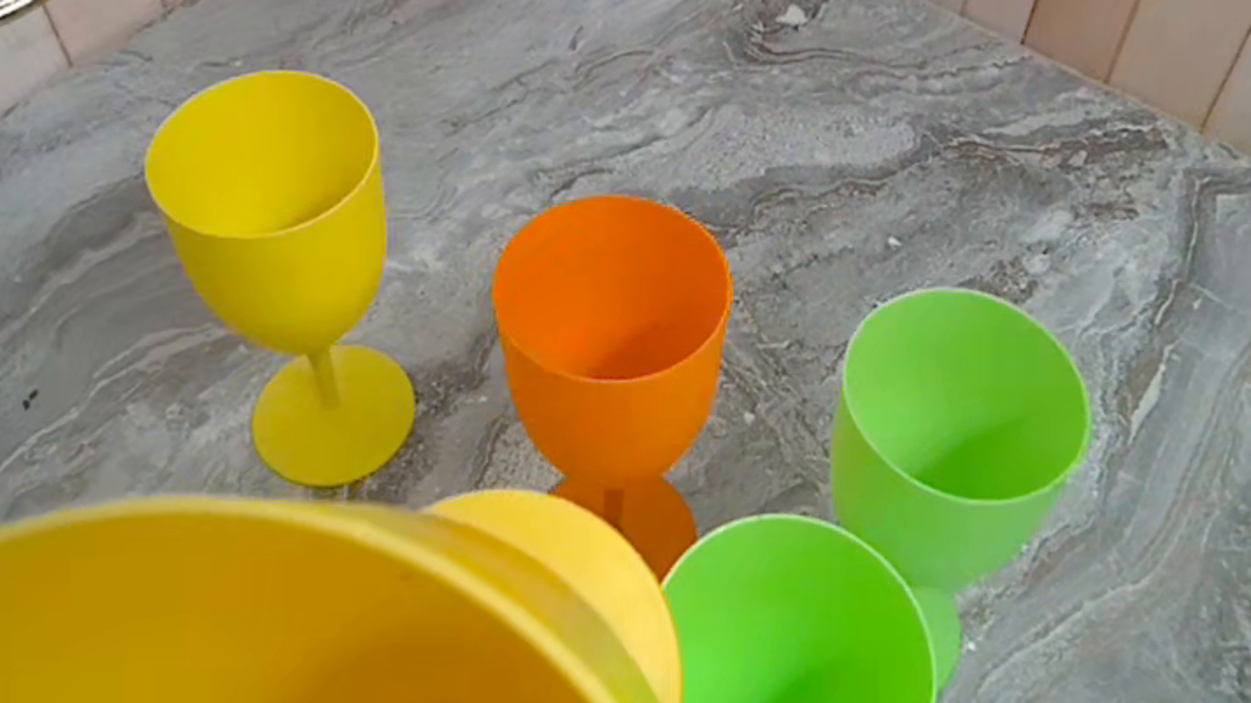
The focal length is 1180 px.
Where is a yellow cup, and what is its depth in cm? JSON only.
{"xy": [271, 149], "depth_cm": 47.4}
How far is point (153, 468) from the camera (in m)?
0.539
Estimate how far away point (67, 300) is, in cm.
59.5
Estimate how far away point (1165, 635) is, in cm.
52.0
